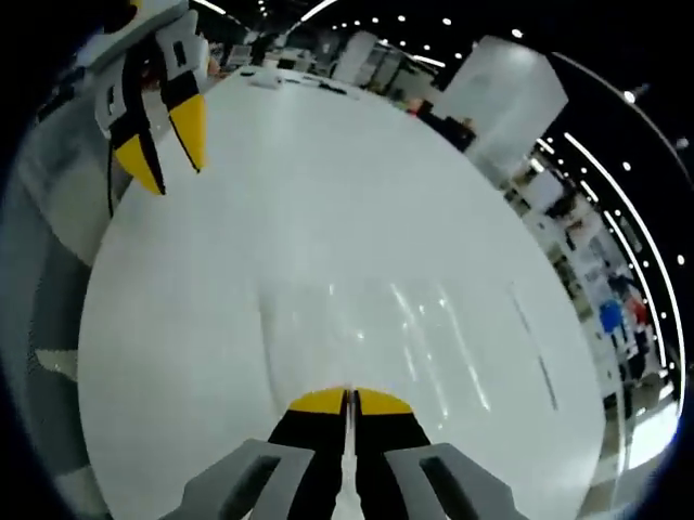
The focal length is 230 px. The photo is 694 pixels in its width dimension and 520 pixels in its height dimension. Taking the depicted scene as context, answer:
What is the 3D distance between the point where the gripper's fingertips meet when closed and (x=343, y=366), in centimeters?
4.6

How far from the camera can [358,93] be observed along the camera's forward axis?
1011 mm

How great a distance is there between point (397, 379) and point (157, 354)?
0.625 feet

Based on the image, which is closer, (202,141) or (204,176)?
(202,141)

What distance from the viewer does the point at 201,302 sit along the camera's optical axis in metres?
0.151

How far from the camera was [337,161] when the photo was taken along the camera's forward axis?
0.354 metres

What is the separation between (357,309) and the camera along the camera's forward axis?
20.4 cm

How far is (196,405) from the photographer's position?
0.360ft

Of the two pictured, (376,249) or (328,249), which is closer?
(328,249)

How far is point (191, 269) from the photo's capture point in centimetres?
16.1

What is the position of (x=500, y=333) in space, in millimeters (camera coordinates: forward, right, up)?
(269, 219, -81)

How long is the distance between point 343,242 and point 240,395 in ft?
0.592

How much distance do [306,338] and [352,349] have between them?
39 mm

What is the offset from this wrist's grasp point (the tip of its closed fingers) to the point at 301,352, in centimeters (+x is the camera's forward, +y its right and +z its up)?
(3.5, -4.6, -0.2)

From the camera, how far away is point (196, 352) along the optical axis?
0.426 ft

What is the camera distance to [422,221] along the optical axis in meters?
0.343

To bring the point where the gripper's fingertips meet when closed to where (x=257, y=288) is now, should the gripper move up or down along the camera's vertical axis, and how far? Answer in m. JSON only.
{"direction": "up", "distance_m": 0.046}

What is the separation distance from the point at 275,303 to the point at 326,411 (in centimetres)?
11.3

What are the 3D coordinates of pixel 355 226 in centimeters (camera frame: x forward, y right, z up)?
(26.8, 0.9, 5.9)

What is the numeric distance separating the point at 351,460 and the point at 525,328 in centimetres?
36.2

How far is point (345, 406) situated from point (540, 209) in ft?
7.964

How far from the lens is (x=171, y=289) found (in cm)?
14.4

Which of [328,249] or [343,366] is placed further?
[328,249]

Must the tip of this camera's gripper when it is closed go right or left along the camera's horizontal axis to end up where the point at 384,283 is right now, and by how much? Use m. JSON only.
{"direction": "right", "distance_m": 0.026}

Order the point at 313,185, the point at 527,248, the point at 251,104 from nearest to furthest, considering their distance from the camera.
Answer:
the point at 313,185, the point at 251,104, the point at 527,248

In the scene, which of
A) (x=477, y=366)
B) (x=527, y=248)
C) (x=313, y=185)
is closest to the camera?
(x=477, y=366)

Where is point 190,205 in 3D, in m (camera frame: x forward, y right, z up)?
(0.193, -0.167, 0.076)
